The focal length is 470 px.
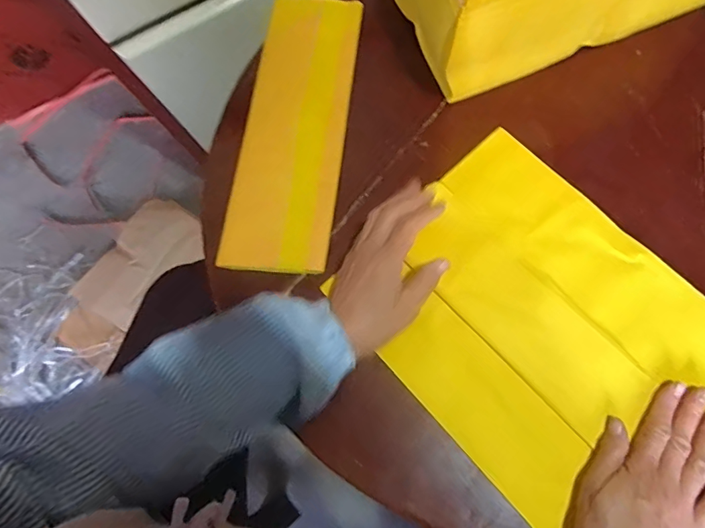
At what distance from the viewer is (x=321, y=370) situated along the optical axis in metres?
0.387

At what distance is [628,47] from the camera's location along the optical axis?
0.521 m

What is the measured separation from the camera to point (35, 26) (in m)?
1.102

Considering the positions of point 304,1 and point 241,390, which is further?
point 304,1

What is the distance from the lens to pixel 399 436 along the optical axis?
451mm

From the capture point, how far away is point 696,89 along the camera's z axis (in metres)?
0.490

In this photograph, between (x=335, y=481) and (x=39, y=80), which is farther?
(x=39, y=80)

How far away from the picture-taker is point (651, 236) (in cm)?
47.4

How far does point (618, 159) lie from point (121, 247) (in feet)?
3.261

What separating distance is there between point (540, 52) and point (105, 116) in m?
1.103

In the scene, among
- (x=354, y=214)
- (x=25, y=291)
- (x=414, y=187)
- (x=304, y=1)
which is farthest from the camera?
(x=25, y=291)

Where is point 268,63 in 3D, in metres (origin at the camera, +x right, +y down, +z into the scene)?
(-0.100, -0.247, 0.569)

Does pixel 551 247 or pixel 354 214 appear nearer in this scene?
pixel 551 247

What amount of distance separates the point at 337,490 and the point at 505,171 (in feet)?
2.270

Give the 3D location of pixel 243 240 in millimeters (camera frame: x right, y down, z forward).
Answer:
(-116, -27, 525)

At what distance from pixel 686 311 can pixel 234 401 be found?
41.9cm

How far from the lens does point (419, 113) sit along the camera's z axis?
1.748 ft

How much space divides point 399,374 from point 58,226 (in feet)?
3.326

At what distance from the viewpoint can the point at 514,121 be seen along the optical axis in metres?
0.528

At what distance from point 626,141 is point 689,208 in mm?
101

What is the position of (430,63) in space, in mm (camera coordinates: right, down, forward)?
(94, -239, 530)

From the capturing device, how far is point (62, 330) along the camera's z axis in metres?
1.081

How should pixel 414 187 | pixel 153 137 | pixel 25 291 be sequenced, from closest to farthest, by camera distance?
pixel 414 187 → pixel 25 291 → pixel 153 137
